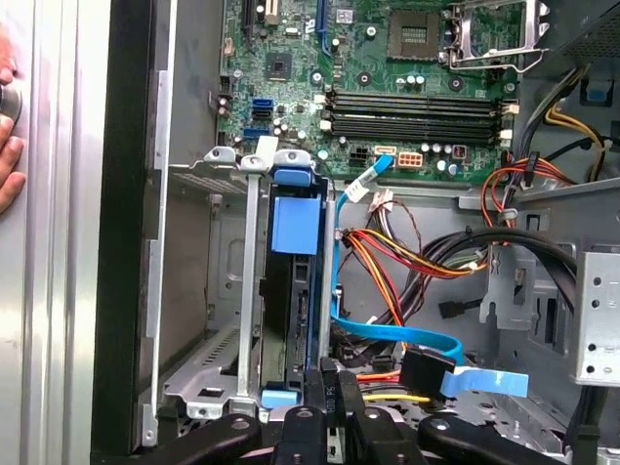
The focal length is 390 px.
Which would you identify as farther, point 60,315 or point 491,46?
point 60,315

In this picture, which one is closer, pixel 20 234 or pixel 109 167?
pixel 109 167

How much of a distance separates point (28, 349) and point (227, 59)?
0.32 meters

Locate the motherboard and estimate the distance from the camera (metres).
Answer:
(389, 87), 0.321 metres

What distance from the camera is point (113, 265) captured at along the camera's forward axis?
0.17m

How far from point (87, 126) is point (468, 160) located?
336 millimetres

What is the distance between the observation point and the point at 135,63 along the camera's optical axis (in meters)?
0.17

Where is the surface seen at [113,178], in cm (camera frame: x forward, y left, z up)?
(17.0, 8.7, 2.4)

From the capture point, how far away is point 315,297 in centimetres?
19.2

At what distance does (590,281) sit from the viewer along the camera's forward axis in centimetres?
17.4

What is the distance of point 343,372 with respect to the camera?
0.479 ft

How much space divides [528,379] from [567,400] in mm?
45

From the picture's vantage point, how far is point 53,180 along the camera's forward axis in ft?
1.15

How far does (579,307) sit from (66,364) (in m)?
0.40

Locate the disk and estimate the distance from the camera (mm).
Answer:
[293, 292], 188 mm

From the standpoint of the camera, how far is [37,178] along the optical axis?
350 mm

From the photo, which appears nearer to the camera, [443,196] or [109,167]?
[109,167]

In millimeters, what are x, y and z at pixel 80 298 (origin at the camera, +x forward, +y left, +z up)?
(350, 210, -61)

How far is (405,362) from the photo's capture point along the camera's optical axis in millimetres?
130

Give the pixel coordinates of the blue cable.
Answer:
(389, 335)
